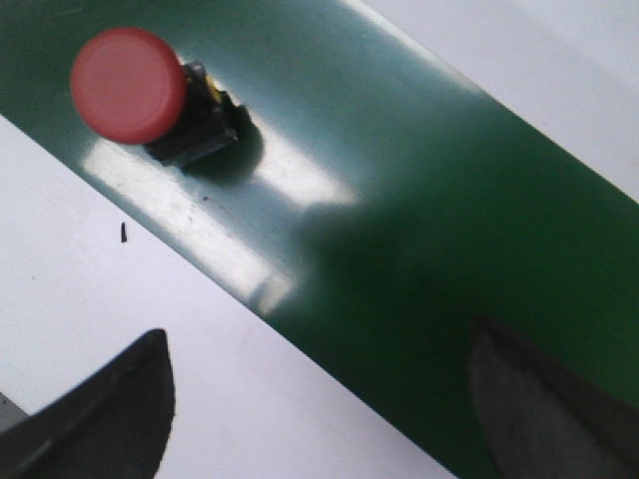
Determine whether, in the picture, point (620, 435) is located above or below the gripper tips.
Below

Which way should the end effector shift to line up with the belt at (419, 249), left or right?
Right

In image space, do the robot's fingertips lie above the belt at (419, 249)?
No

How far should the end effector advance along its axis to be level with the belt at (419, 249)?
11.4 centimetres

